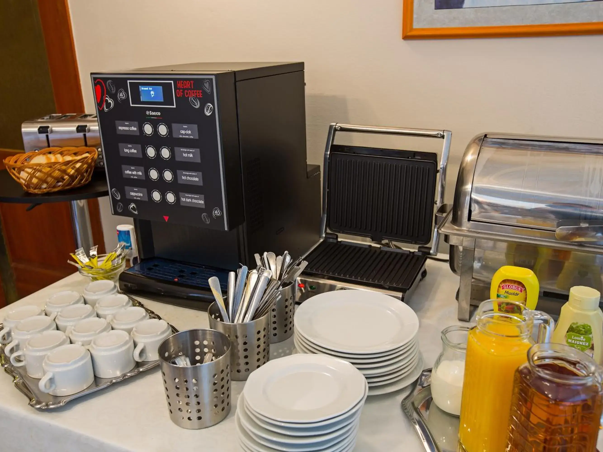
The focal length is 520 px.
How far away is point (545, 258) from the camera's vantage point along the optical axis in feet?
2.99

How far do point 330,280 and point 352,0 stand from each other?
731 mm

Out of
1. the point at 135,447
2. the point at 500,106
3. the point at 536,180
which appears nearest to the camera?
the point at 135,447

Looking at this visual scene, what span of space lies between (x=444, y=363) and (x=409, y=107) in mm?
760

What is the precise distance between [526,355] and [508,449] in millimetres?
124

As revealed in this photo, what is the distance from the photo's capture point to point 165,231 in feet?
3.87

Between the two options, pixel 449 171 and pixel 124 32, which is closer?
pixel 449 171

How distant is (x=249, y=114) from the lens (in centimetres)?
103

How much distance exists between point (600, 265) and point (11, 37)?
214 centimetres

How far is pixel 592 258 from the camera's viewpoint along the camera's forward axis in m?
0.87

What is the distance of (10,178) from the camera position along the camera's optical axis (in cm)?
143

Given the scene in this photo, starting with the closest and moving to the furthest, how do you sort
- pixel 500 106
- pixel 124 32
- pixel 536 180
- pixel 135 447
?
pixel 135 447, pixel 536 180, pixel 500 106, pixel 124 32

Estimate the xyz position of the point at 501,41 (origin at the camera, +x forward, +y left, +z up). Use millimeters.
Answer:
(1206, -467, 429)

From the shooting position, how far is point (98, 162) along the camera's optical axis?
145cm

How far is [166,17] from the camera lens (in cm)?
155

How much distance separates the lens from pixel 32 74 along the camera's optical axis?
200 centimetres

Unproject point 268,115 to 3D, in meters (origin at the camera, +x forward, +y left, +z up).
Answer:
(1.10, 0.07, 0.23)

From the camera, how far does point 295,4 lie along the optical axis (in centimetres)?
138

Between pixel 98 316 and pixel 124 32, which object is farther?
pixel 124 32

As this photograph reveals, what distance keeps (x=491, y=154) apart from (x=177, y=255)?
710 millimetres

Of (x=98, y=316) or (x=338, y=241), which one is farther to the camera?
(x=338, y=241)

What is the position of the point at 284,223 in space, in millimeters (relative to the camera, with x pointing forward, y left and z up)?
(1217, 41, 7)

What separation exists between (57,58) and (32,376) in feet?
4.21
